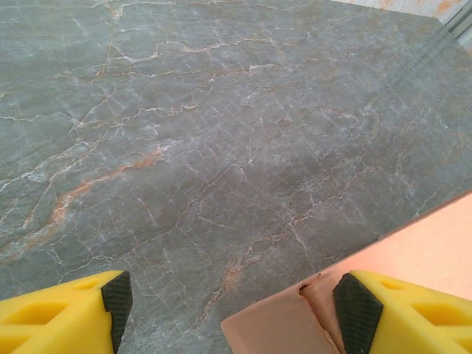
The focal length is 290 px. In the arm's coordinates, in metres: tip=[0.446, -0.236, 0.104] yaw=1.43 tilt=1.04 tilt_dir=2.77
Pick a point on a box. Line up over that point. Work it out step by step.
Box: at (428, 254)
Where the gripper would land: (181, 315)
Error right in the image ~ 0.079 m
Error up in the image ~ 0.015 m
Image right, in the arm's axes = (cos(yaw), sin(yaw)) = (cos(1.43), sin(1.43)) = (0.140, 0.990)
Image up, in the arm's axes = (-sin(yaw), cos(yaw)) = (-0.990, 0.140)
Move = error right * image right + error up * image up = 0.079 * (0.140, 0.990) + 0.015 * (-0.990, 0.140) = (-0.004, 0.080) m
New position = tip + move = (0.446, -0.236) + (-0.004, 0.080) = (0.442, -0.156) m
Length of the move = sqrt((-0.004)**2 + 0.080**2) = 0.080 m
Already lined up (within 0.02 m)? 0.080 >= 0.02, so no
